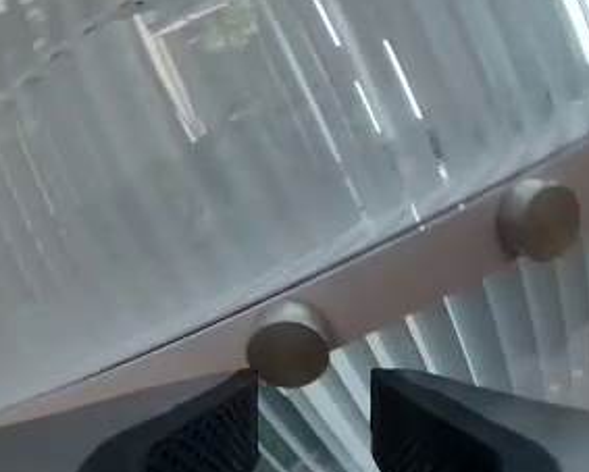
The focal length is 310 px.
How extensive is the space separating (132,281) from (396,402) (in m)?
0.123

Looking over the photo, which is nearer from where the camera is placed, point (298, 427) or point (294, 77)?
point (294, 77)

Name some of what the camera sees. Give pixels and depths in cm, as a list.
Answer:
- pale frame bar (421,263): 10.9 cm
- round knob (288,346): 10.9 cm

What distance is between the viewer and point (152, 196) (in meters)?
0.129

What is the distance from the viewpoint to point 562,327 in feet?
0.556

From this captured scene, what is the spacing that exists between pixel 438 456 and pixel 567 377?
0.217m

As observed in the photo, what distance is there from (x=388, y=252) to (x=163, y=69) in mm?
117

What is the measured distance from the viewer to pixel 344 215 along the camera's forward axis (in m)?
0.130

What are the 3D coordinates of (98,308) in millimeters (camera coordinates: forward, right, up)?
(144, -98, -37)

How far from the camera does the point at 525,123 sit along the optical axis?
11.6 centimetres

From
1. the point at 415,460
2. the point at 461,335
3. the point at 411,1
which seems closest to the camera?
the point at 415,460

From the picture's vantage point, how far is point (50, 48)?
0.114m

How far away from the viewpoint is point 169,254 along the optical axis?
0.137 metres

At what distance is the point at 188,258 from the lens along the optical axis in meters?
0.137

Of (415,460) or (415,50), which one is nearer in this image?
(415,460)

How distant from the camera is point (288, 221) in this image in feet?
0.432

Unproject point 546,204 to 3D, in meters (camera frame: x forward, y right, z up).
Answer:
(0.092, 0.089, 0.010)

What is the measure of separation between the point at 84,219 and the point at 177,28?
0.311 feet
